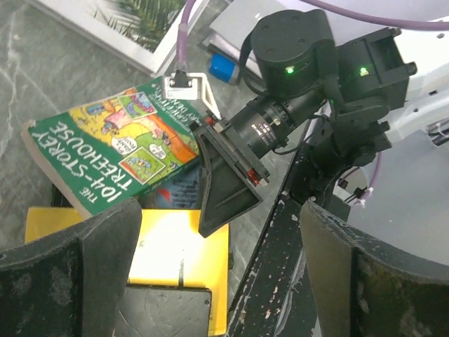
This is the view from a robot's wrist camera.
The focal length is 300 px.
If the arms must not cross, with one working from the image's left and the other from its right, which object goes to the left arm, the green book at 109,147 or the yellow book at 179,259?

the green book

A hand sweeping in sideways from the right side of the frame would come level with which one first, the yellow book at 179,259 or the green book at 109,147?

the yellow book

